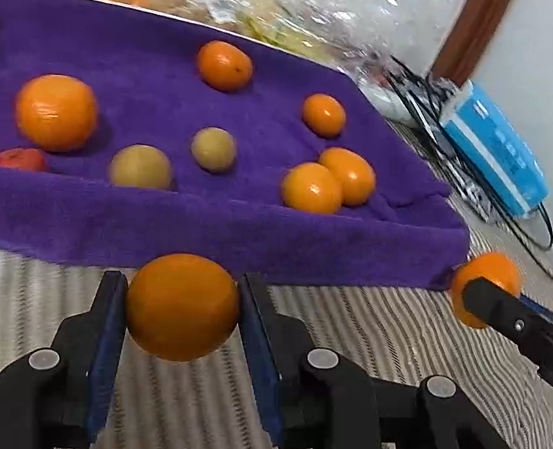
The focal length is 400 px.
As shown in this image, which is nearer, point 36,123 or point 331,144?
point 36,123

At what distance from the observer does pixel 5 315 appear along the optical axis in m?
0.12

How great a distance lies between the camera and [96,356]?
0.08 m

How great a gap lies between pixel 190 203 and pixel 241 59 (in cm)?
18.0

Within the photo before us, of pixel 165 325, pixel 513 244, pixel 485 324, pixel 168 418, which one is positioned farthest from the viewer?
pixel 513 244

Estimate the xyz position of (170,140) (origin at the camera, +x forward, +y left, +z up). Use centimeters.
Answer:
(22.6, 6.1, 4.9)

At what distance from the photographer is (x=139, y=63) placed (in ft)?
0.88

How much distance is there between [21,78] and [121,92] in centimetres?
6.6

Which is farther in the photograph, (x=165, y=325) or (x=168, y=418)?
(x=168, y=418)

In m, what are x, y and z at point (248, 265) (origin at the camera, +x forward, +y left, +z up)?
(0.181, 0.012, -0.018)

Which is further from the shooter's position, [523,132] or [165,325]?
[523,132]

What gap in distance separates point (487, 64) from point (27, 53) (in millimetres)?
724

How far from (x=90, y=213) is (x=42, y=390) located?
0.08 meters

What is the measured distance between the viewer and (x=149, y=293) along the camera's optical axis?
103 millimetres

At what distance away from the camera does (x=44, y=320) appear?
0.415 ft

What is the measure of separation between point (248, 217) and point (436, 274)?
0.16m

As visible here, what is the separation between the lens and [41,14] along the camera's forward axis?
0.22m

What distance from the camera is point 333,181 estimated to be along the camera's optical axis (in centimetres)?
22.4

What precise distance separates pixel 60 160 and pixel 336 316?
0.16m

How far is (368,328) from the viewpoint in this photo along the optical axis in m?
0.21

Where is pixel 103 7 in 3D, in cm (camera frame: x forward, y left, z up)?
(25.0, 12.3, 16.3)

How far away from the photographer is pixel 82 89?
0.562 ft

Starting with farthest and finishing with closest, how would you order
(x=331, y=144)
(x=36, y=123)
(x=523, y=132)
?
(x=523, y=132)
(x=331, y=144)
(x=36, y=123)
